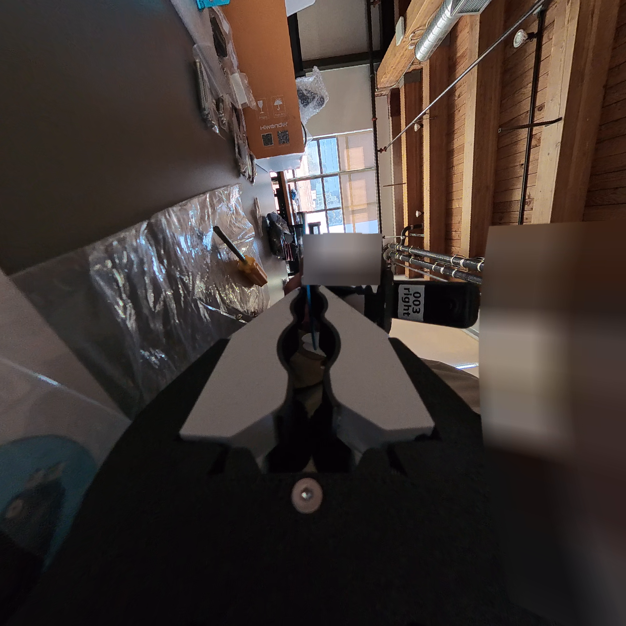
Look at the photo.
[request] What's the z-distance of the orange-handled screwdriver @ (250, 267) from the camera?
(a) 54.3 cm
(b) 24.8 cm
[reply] b
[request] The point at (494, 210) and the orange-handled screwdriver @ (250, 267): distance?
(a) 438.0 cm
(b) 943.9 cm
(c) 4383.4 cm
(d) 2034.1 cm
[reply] a
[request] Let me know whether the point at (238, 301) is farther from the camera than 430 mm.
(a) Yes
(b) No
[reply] b
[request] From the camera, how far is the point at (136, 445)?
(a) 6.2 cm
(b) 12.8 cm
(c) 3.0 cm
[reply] a
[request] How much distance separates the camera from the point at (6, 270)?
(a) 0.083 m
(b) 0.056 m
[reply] b
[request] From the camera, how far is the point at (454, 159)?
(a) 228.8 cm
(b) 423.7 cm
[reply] b
